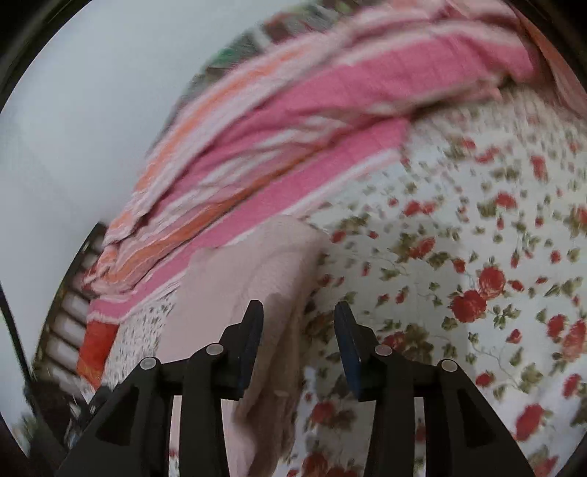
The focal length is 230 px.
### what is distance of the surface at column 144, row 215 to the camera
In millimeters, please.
Somewhere near 418 mm.

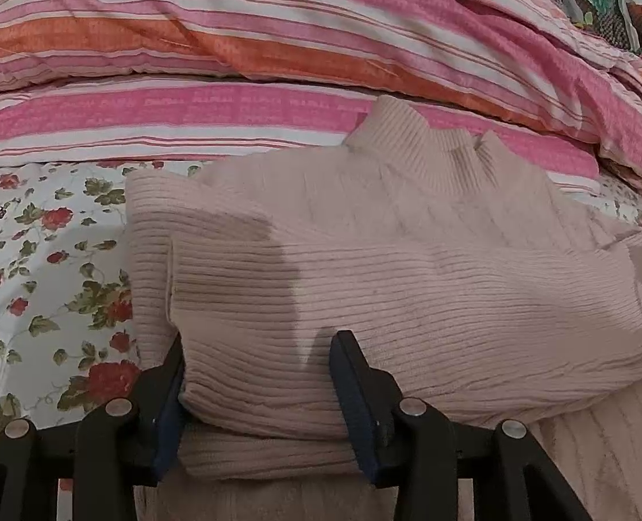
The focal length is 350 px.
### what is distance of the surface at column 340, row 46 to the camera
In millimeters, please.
Somewhere near 248 mm.

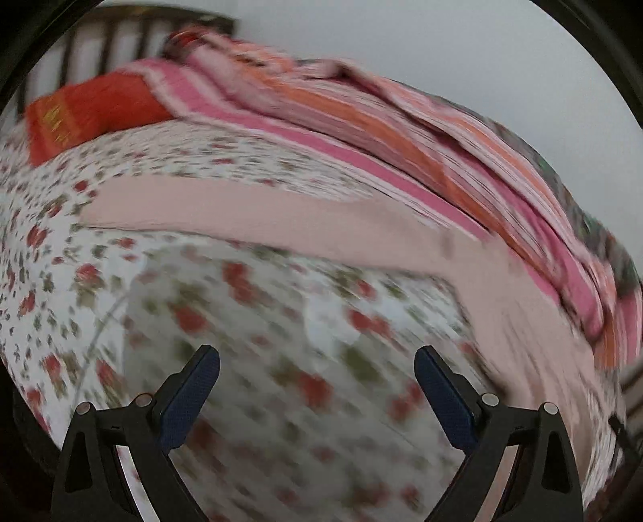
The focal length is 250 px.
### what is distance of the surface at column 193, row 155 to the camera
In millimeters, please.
Somewhere near 261 mm.

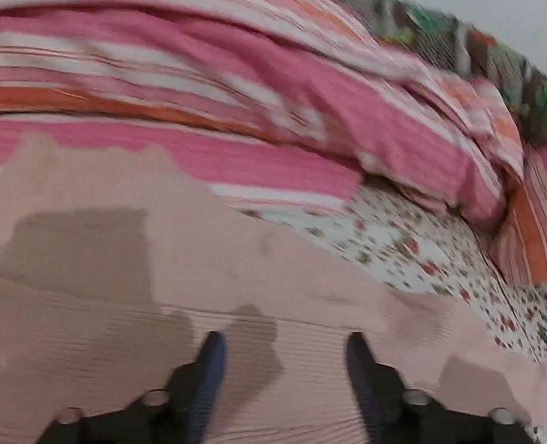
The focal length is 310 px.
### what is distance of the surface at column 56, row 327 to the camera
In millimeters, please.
Somewhere near 126 mm.

